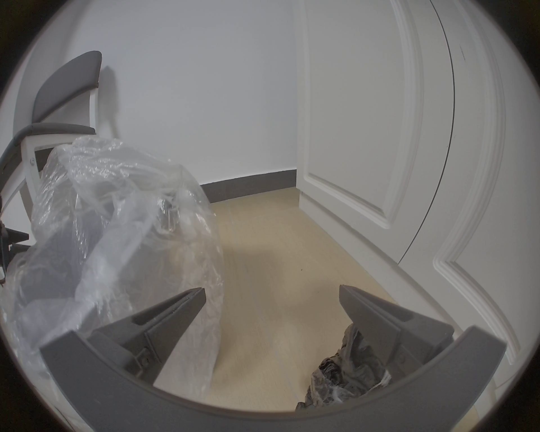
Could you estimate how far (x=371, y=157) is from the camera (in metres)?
0.224

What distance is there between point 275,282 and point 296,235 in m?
0.173

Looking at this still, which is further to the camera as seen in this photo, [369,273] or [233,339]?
[369,273]

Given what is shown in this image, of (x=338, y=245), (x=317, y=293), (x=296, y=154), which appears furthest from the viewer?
(x=296, y=154)

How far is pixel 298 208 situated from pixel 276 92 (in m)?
0.505

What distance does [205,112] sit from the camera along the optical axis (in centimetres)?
45.4

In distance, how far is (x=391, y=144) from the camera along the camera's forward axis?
0.584 ft

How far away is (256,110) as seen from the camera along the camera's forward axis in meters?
0.515

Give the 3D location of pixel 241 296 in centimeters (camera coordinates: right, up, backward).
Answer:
(-5.9, -16.5, -27.5)

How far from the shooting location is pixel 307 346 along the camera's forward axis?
0.616 ft

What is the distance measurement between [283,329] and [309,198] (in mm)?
390

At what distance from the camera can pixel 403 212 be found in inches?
7.38

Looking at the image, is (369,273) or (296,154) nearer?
(369,273)

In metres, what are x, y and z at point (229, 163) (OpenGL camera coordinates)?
(-0.175, 0.226, -0.590)

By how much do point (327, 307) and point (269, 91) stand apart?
748 mm

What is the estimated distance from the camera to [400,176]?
179 mm

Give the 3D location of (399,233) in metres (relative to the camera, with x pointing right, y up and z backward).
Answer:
(0.226, -0.030, -0.201)

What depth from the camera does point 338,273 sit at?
30.9 cm

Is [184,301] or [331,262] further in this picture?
[331,262]

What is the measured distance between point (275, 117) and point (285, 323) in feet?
2.304

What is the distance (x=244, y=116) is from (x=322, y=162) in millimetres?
388

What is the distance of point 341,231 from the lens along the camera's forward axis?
36.6 centimetres

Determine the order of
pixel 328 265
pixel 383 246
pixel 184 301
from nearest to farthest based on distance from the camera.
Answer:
1. pixel 184 301
2. pixel 383 246
3. pixel 328 265
